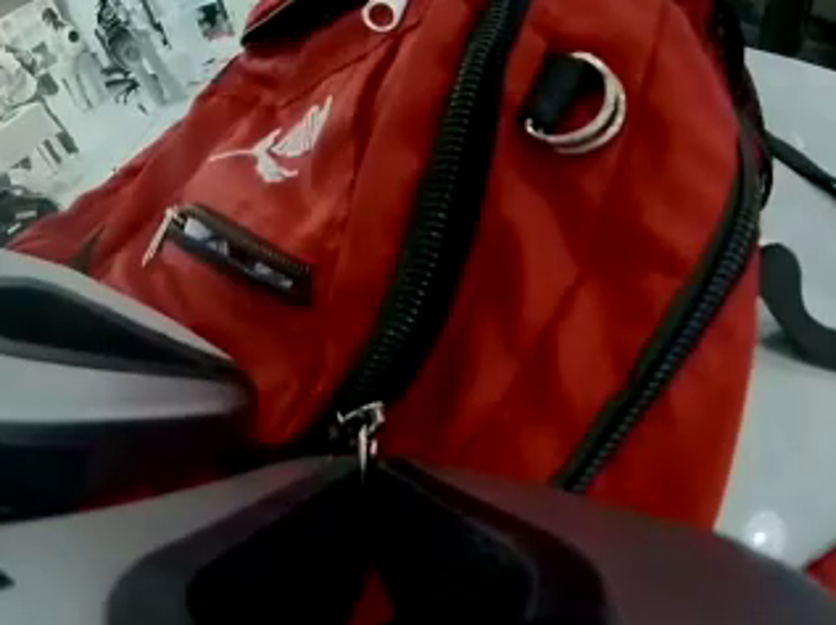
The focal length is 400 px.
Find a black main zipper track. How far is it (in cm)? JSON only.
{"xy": [454, 178], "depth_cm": 11.4}
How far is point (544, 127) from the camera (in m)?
0.112
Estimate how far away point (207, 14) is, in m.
3.949
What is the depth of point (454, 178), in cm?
11.4
